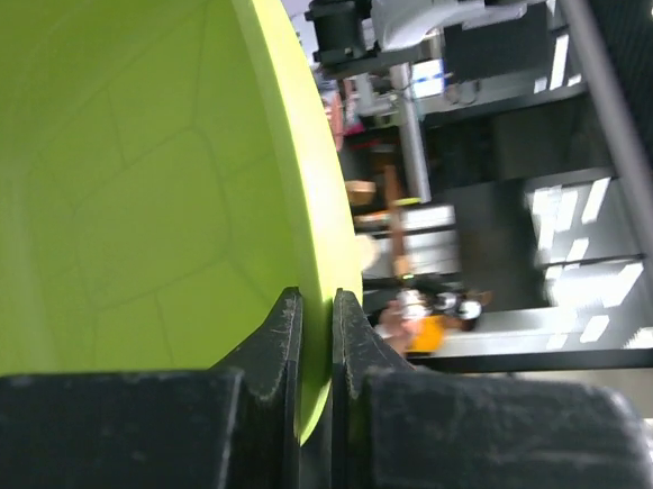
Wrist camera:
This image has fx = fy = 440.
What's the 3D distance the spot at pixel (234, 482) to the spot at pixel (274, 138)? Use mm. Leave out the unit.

98

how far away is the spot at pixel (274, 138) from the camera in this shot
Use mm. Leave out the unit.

122

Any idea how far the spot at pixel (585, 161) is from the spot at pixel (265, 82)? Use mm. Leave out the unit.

4533

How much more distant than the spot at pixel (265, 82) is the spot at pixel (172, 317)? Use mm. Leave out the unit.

86

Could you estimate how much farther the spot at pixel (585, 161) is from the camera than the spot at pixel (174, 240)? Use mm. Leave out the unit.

3748

